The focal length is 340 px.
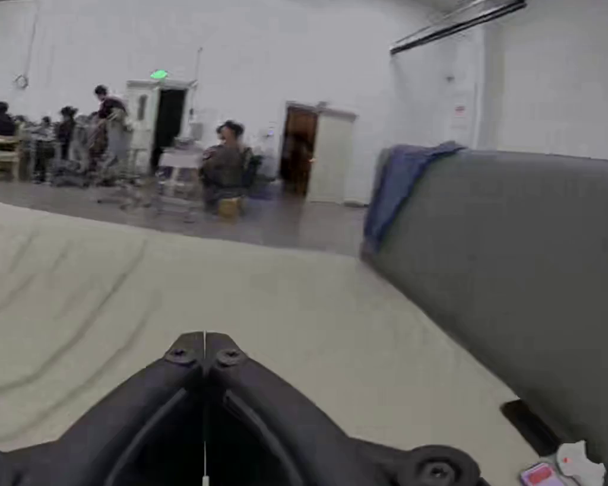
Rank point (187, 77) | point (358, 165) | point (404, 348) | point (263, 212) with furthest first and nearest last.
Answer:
point (358, 165), point (187, 77), point (263, 212), point (404, 348)

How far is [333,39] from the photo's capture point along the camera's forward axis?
21.922 ft

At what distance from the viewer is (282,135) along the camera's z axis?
705.0 centimetres

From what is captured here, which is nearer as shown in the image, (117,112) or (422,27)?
(117,112)

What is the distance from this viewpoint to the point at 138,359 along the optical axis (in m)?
0.537

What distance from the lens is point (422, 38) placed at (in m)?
5.980

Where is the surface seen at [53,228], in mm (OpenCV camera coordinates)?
(-938, -33, 1029)

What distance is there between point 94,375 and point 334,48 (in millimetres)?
7809

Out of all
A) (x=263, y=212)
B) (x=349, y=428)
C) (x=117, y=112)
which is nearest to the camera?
(x=349, y=428)

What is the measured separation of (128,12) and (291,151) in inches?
191.28

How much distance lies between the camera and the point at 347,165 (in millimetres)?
7613

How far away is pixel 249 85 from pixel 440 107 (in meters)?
4.775

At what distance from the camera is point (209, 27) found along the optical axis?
595.1 centimetres

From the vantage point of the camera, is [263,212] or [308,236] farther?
[263,212]

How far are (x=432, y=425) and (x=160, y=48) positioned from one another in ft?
24.758

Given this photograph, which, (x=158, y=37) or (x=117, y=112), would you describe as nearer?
(x=117, y=112)

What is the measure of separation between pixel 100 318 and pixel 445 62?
9.246 meters

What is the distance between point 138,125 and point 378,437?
7263mm

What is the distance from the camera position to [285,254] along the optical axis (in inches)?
55.99

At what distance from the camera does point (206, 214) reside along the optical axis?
4299 mm

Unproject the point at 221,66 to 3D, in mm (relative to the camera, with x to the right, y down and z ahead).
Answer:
(-1589, -3698, 6273)

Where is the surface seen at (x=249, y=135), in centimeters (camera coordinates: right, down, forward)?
(-109.9, -227.5, 685.6)

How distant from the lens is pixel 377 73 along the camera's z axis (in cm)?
715.7
